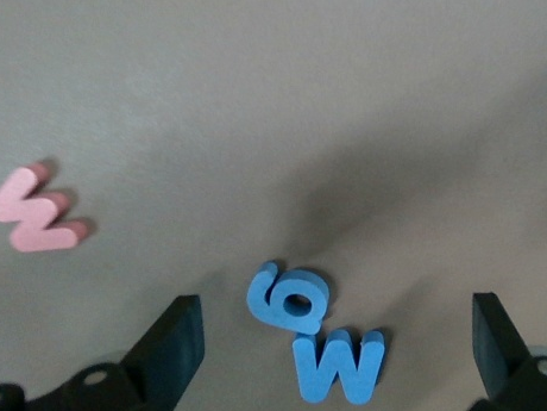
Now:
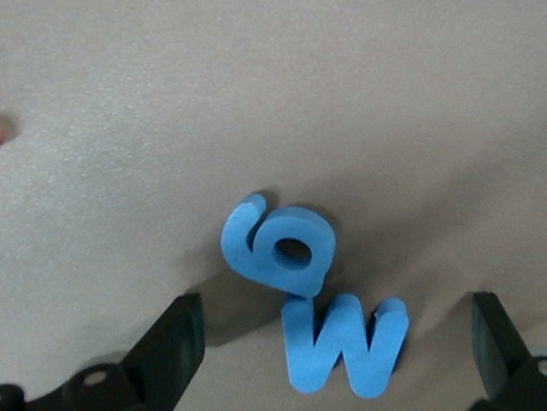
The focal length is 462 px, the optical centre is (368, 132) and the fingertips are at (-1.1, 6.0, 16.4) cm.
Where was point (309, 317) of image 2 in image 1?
[312, 349]
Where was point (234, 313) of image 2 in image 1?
[258, 347]
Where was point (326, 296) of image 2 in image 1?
[323, 332]
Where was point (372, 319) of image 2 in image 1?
[358, 347]
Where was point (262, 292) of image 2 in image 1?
[277, 332]
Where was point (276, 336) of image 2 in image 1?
[289, 362]
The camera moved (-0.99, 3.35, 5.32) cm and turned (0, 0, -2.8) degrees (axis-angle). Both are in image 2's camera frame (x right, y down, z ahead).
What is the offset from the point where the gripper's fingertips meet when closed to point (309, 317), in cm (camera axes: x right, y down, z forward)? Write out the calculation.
Same point in image 1: (312, 349)
Lens distortion: small, but there's too little parallax to triangulate reliably
Estimated depth ≈ 13.9 cm
Right of the camera = (x - centre x) · depth / focal length = (309 - 368) · 13.9 / 462 = -1.8 cm
Down from the camera = (y - centre y) · depth / focal length = (317 - 132) · 13.9 / 462 = 5.6 cm
Offset = (right, down, depth) - fingertips = (-1.8, 5.6, 13.9) - (-1.1, 6.0, 16.4) = (-0.7, -0.4, -2.5) cm
Between the fingers? yes
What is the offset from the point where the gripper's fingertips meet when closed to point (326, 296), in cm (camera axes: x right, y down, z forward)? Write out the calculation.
Same point in image 1: (323, 332)
Lens distortion: small
With the camera's turn undone = (323, 332) rotated by (0, 0, 2.8) degrees = (313, 330)
Parallax in y = 330 - 296 = 34 px
Pixels from centre = 330 - 132 = 198 px
Depth = (focal length · move down - pixels from centre · move ahead) / parallax = (462 · 3.35 - 198 · 5.32) / 34 = (1547.7 - 1053.36) / 34 = 494.34 / 34 = 14.5 cm
Right of the camera = (x - centre x) · depth / focal length = (326 - 368) · 14.5 / 462 = -1.3 cm
Down from the camera = (y - centre y) · depth / focal length = (296 - 132) · 14.5 / 462 = 5.1 cm
Offset = (right, down, depth) - fingertips = (-1.3, 5.1, 14.5) - (-1.1, 6.0, 16.4) = (-0.2, -0.9, -1.9) cm
Between the fingers? yes
